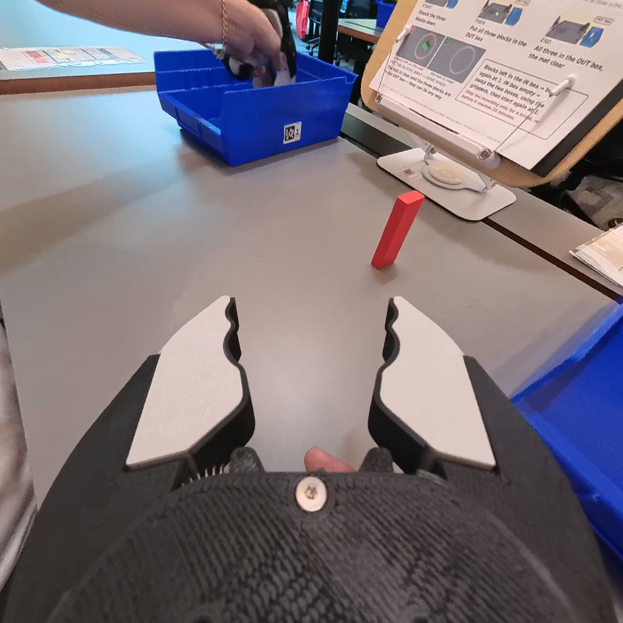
Question: camera to the surface at x=239, y=264 distance pls
(Unit: inches) Answer in JSON.
Answer: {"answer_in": 12.1}

Question: Which is at a greater distance from the camera, the surface at x=555, y=287 or the surface at x=541, y=175? Answer in JSON.
Answer: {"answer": "surface at x=555, y=287"}

Question: Depth estimate for the surface at x=502, y=11, please. (Unit: inches) Answer in JSON.
Answer: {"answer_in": 12.0}

Question: How far off is the surface at x=79, y=359 from whoever took this picture? (Unit: inches) Answer in JSON.
Answer: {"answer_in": 8.7}

